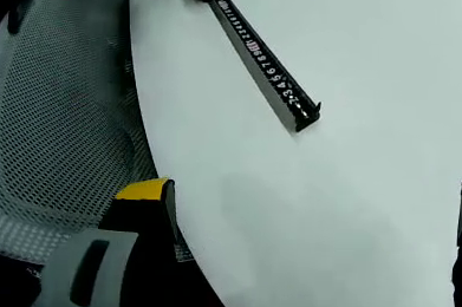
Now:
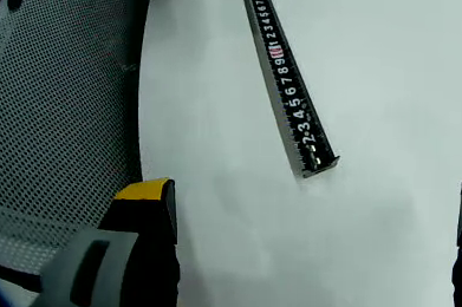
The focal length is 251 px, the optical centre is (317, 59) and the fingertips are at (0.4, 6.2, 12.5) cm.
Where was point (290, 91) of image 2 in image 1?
[281, 85]
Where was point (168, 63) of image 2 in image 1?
[160, 72]
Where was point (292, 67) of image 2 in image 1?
[278, 67]
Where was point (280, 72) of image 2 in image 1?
[269, 73]
